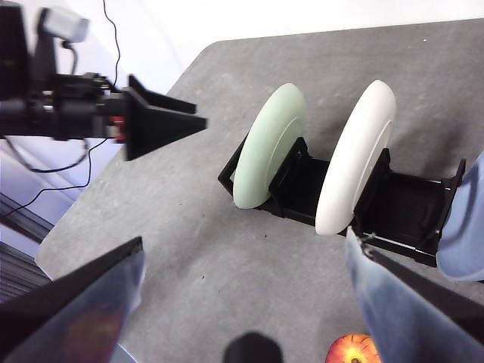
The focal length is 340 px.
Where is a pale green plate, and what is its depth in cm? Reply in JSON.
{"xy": [276, 128], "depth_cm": 42.9}
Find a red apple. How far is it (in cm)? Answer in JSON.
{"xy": [352, 348], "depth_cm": 35.2}
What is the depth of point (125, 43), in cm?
126.5
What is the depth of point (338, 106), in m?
0.651
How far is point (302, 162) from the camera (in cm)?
57.0
